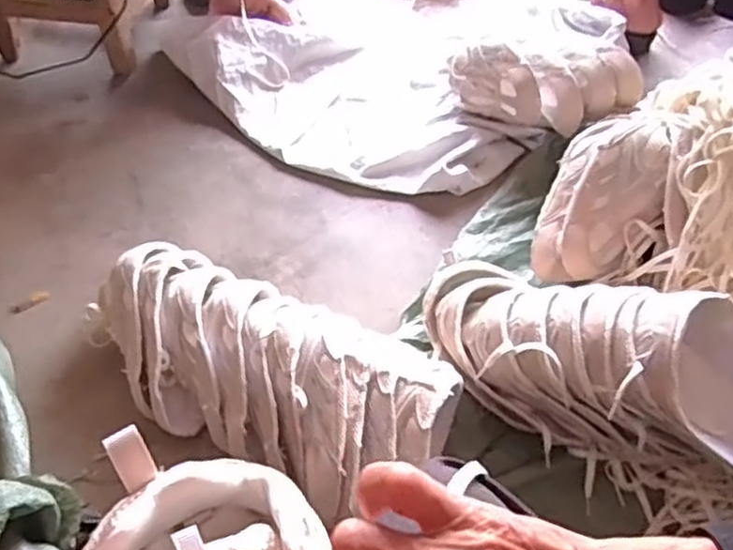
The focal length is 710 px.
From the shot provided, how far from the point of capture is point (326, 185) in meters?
1.175

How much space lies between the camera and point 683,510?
826 millimetres

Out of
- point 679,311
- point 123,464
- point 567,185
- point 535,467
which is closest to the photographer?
point 123,464

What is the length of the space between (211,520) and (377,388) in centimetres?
43.0

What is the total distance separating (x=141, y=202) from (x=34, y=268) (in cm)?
19.8

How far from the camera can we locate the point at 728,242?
0.849 meters

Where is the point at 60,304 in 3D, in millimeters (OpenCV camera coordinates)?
(-426, 41, 983)

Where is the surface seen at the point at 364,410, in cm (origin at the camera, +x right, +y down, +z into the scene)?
(-0.2, 14.6, 76.8)

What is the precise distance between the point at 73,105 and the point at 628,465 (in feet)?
3.588

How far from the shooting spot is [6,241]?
1.071m

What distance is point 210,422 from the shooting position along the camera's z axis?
845 mm

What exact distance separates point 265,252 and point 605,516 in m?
0.579

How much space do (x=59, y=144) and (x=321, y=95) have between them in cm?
47.1

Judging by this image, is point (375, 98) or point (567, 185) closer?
point (567, 185)

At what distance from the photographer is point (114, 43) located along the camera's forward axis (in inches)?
50.91

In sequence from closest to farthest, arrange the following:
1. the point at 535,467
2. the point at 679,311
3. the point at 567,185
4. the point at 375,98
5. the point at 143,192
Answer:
the point at 679,311
the point at 535,467
the point at 567,185
the point at 143,192
the point at 375,98

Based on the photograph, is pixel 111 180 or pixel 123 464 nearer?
pixel 123 464

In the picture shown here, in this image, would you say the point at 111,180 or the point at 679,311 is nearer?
the point at 679,311

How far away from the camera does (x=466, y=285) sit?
0.914 meters

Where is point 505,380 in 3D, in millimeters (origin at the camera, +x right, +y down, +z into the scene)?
(161, 122, 827)

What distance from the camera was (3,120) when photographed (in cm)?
125.8

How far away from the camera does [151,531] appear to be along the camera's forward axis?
0.320 meters

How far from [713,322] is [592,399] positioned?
0.166 meters
